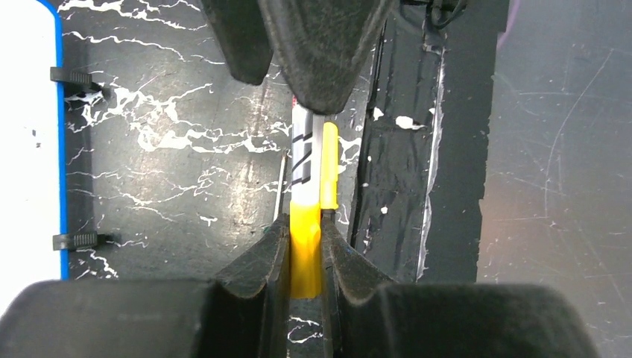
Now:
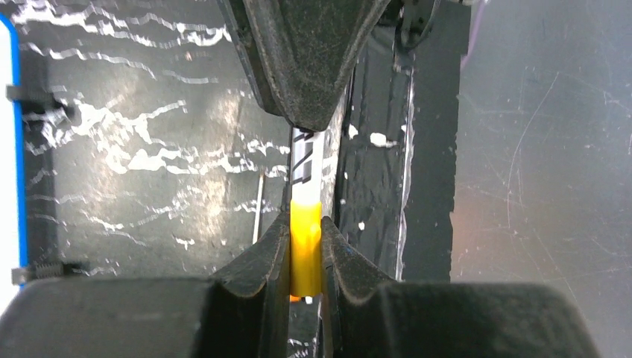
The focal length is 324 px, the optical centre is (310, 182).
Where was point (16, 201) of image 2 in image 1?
[57, 175]
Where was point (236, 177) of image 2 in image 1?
[259, 157]
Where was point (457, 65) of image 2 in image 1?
[494, 43]
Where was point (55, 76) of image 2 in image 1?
[94, 60]
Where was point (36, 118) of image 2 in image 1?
[76, 99]
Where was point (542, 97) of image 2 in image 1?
[591, 77]
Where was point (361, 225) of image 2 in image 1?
[384, 209]
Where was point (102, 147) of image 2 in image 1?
[134, 126]
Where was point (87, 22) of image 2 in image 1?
[122, 6]
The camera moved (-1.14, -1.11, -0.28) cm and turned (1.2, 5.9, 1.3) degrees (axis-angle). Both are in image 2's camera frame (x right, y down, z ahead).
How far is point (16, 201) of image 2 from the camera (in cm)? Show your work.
Match in image 1: (57, 175)
Lens distortion: small
With the camera's turn undone = (57, 175) rotated by (-1.2, -5.9, -1.3) degrees = (-2, 188)
Shift in x = -2 - 16 = -18 px
Pixels from centre = -2 - 310 = -312 px
Depth = (focal length × move right - pixels from centre × move ahead) / shift = (324 × (-1.14) - (-312) × (-0.28)) / (-18) = (-369.36 - 87.36) / (-18) = -456.72 / (-18) = 25.4 cm
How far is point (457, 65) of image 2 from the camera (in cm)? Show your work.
Match in image 1: (494, 43)
Lens distortion: small
With the camera's turn undone = (494, 43) rotated by (-1.2, -5.9, -1.3) degrees = (448, 54)
Shift in y = 54 - 65 = -11 px
Pixels from centre = 54 - 182 = -128 px
Depth = (focal length × move down - pixels from centre × move ahead) / shift = (324 × (-1.11) - (-128) × (-0.28)) / (-11) = (-359.64 - 35.84) / (-11) = -395.48 / (-11) = 36.0 cm
